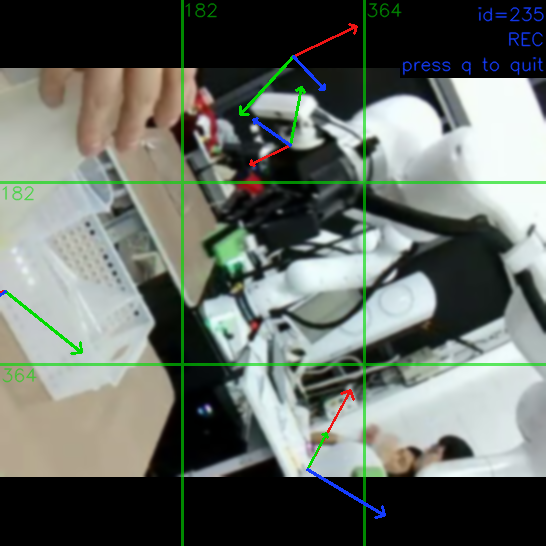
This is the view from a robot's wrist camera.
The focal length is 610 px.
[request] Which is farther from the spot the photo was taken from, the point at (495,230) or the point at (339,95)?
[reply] The point at (339,95)
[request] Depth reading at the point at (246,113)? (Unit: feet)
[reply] 14.7 ft
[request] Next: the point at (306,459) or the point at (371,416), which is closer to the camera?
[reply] The point at (306,459)
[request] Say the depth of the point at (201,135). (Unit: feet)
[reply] 12.4 ft
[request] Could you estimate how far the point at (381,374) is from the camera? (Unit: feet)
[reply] 16.3 ft
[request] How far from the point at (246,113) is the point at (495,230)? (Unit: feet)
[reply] 13.1 ft
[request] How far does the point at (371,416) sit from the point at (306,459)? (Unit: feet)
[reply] 7.8 ft
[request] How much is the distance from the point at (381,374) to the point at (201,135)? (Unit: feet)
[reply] 8.2 ft
